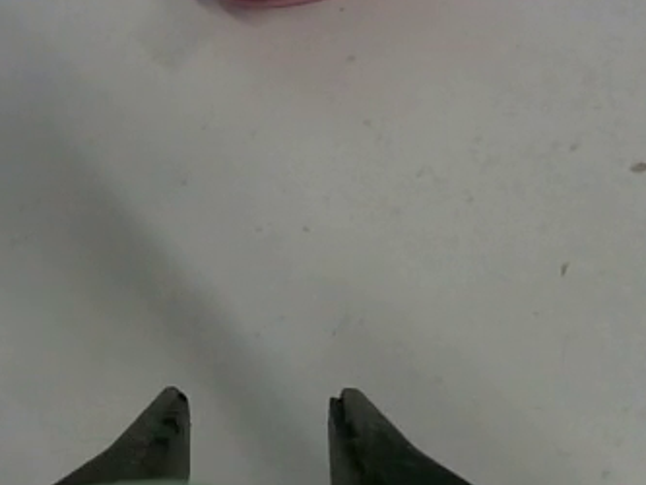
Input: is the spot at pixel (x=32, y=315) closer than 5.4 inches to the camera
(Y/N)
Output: N
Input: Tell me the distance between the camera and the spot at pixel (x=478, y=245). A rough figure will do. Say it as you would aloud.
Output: eleven inches
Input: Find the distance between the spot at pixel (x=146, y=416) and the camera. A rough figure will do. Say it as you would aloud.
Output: five inches
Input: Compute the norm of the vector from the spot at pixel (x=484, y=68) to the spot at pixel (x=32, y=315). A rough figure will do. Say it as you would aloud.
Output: nine inches
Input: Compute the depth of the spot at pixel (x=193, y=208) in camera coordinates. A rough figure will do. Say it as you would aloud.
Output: thirteen inches
